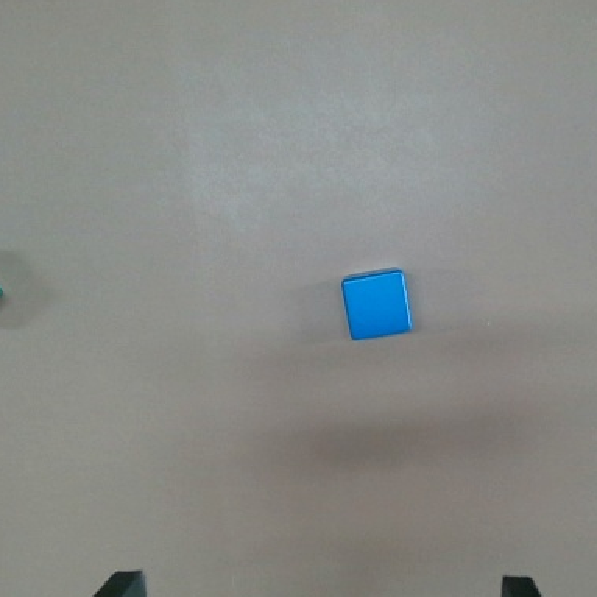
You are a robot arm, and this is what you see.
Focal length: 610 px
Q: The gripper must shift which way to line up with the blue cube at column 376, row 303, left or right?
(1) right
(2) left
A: 1
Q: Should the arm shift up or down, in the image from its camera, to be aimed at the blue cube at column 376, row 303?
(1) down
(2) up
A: 2
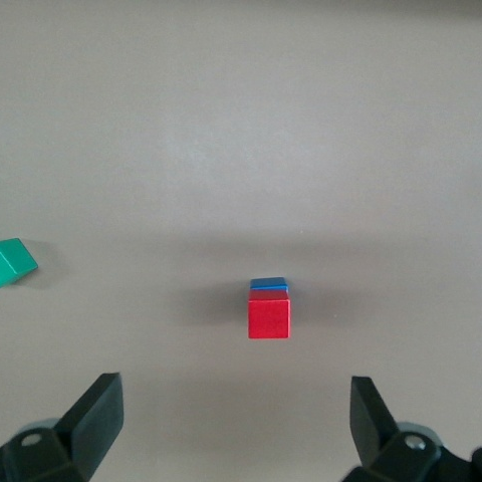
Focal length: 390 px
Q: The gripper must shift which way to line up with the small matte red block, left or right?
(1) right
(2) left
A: 1
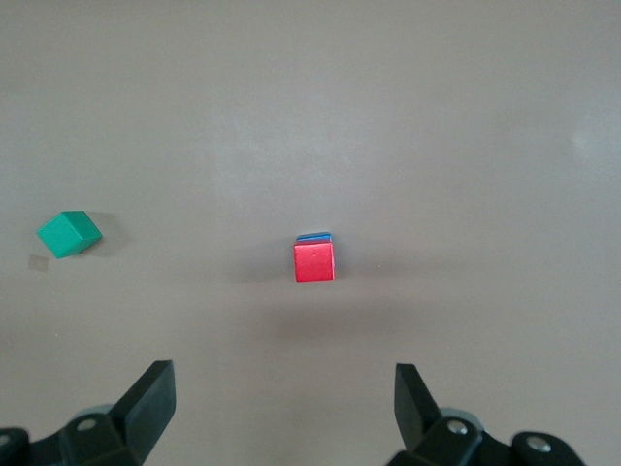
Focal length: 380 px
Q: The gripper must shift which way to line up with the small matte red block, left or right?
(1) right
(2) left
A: 1
